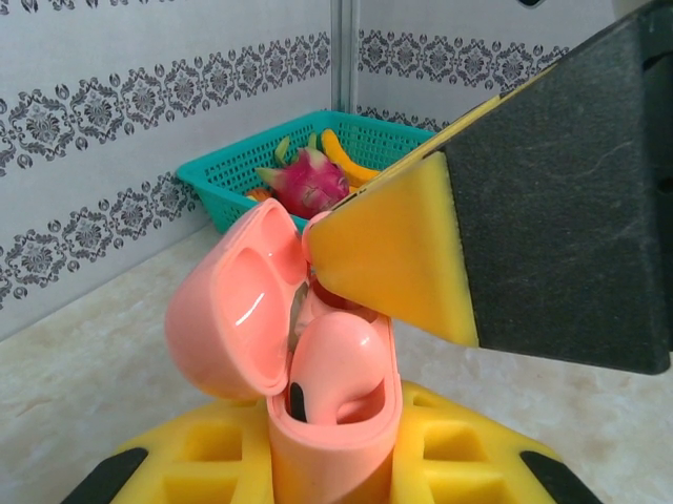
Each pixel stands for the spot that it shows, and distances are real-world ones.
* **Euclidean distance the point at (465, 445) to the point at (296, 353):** 3 centimetres
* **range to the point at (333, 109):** 81 centimetres
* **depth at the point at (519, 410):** 38 centimetres
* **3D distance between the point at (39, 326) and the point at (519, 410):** 52 centimetres
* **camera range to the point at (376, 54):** 73 centimetres
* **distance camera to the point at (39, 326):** 47 centimetres
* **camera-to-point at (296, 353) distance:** 7 centimetres
